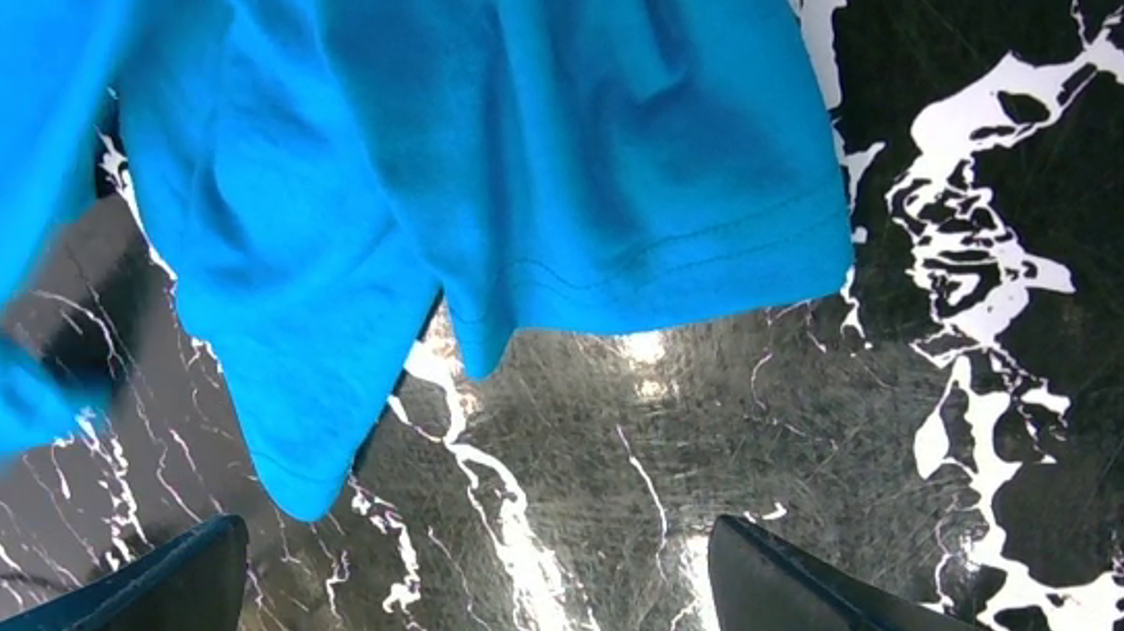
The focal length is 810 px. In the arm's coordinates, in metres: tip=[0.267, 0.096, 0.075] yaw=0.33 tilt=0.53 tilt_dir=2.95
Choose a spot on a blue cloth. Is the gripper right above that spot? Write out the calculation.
Blue cloth: pixel (562, 127)
Where the gripper would land: (602, 367)
Gap right in the image ≈ -0.005 m
Gap up in the image ≈ 0.062 m
Image right, in the arm's axes = (cos(yaw), sin(yaw)) = (cos(0.33), sin(0.33)) = (0.946, 0.324)
Image up, in the arm's axes = (-sin(yaw), cos(yaw)) = (-0.324, 0.946)
Move = gap right × image right + gap up × image up = -0.005 × (0.946, 0.324) + 0.062 × (-0.324, 0.946) = (-0.025, 0.057) m
Target = tip + move = (0.267, 0.096) + (-0.025, 0.057) = (0.242, 0.153) m
Length of the move = √((-0.025)² + 0.057²) = 0.062 m
Lined up (within 0.02 m)? 0.062 ≥ 0.02, so no
